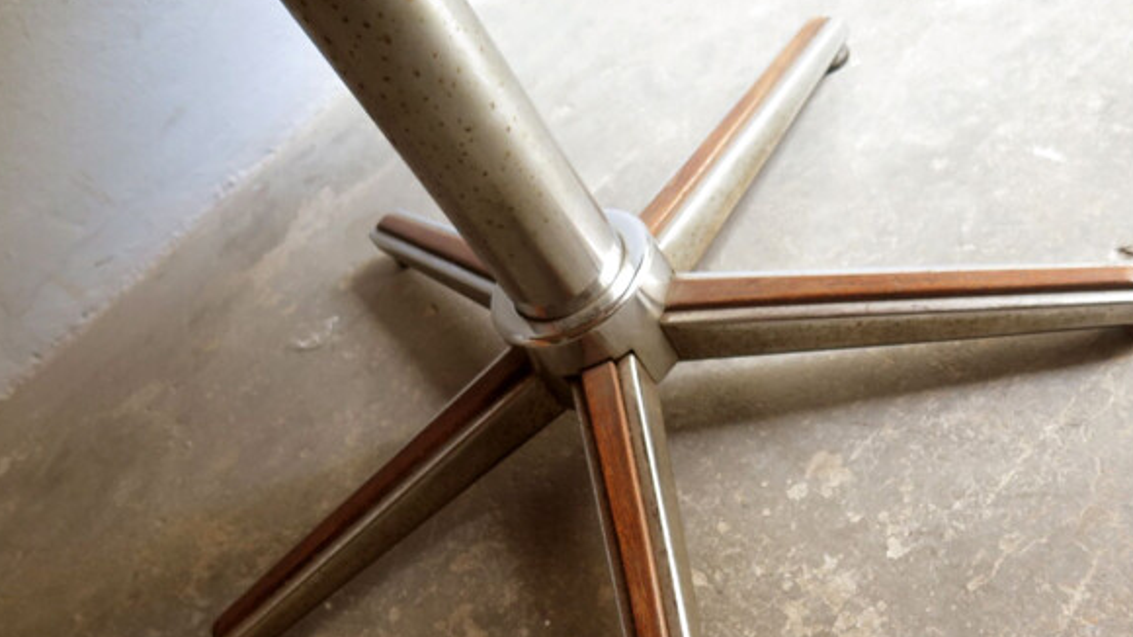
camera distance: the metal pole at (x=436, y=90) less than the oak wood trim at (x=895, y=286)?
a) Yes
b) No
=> a)
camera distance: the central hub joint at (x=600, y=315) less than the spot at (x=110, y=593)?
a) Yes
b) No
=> a)
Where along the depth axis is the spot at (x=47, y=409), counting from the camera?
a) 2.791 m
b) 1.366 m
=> b)
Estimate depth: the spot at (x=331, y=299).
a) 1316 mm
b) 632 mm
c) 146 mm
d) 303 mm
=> a)
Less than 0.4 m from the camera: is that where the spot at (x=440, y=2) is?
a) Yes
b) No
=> b)
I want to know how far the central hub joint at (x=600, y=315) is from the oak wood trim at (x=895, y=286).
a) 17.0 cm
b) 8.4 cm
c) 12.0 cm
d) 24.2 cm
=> a)
